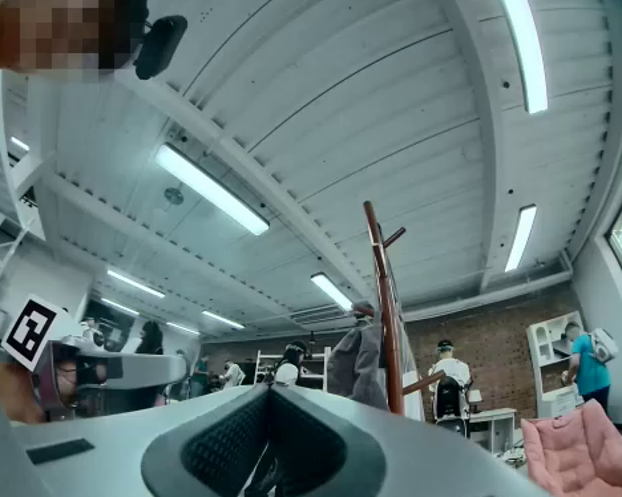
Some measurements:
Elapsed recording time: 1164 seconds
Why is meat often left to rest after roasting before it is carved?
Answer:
Resting helps the meat hold on to its juices when it is cut.
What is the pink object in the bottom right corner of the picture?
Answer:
A cushioned chair
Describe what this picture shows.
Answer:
A wide-angle view from a gripper shows a large room with a white ceiling, long lights, a brick wall, a wooden coat stand, a pink chair and several people working in the background.
Are the camera and the point at 299,169 separated by more than 0.9 m? (yes/no)
Answer:
Yes.
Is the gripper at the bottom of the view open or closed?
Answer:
The gripper looks open, with a gap between its two dark fingers.
Which is at less depth: the point at pixel 382,298 or the point at 278,315?
Answer:
It looks like the point at pixel 382,298 is nearer.
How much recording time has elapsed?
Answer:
1164 seconds
